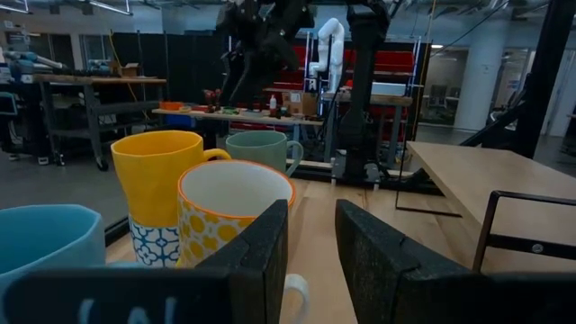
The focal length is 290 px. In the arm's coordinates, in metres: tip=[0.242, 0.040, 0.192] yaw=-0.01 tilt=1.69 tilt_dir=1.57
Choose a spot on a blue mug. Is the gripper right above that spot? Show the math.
Blue mug: pixel (50, 233)
Spot straight below the gripper: below the picture
Gap right in the picture ≈ -0.138 m
Gap up in the picture ≈ 0.043 m
Picture right, in the arm's axes = (cos(yaw), sin(yaw)) = (cos(-0.01), sin(-0.01)) = (1.000, -0.010)
Picture up, in the arm's axes = (-sin(yaw), cos(yaw)) = (0.010, 1.000)
Move = gap right × picture right + gap up × picture up = -0.138 × (1.000, -0.010) + 0.043 × (0.010, 1.000) = (-0.138, 0.044) m
New position = tip + move = (0.242, 0.040) + (-0.138, 0.044) = (0.104, 0.084) m
Length of the move = √((-0.138)² + 0.044²) = 0.145 m
Lined up (within 0.02 m)? 0.145 ≥ 0.02, so no
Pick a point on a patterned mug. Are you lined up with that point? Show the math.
Patterned mug: pixel (229, 188)
Spot straight below the gripper: below the picture
Gap right in the picture ≈ -0.057 m
Gap up in the picture ≈ 0.125 m
Picture right, in the arm's axes = (cos(yaw), sin(yaw)) = (cos(-0.01), sin(-0.01)) = (1.000, -0.010)
Picture up, in the arm's axes = (-sin(yaw), cos(yaw)) = (0.010, 1.000)
Move = gap right × picture right + gap up × picture up = -0.057 × (1.000, -0.010) + 0.125 × (0.010, 1.000) = (-0.056, 0.126) m
New position = tip + move = (0.242, 0.040) + (-0.056, 0.126) = (0.186, 0.166) m
Length of the move = √((-0.056)² + 0.126²) = 0.138 m
Lined up (within 0.02 m)? 0.138 ≥ 0.02, so no
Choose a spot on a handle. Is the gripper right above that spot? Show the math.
Handle: pixel (294, 283)
Spot straight below the gripper: below the picture
Gap right in the picture ≈ 0.002 m
Gap up in the picture ≈ 0.112 m
Picture right, in the arm's axes = (cos(yaw), sin(yaw)) = (cos(-0.01), sin(-0.01)) = (1.000, -0.010)
Picture up, in the arm's axes = (-sin(yaw), cos(yaw)) = (0.010, 1.000)
Move = gap right × picture right + gap up × picture up = 0.002 × (1.000, -0.010) + 0.112 × (0.010, 1.000) = (0.003, 0.112) m
New position = tip + move = (0.242, 0.040) + (0.003, 0.112) = (0.245, 0.152) m
Length of the move = √(0.003² + 0.112²) = 0.112 m
Lined up (within 0.02 m)? 0.112 ≥ 0.02, so no
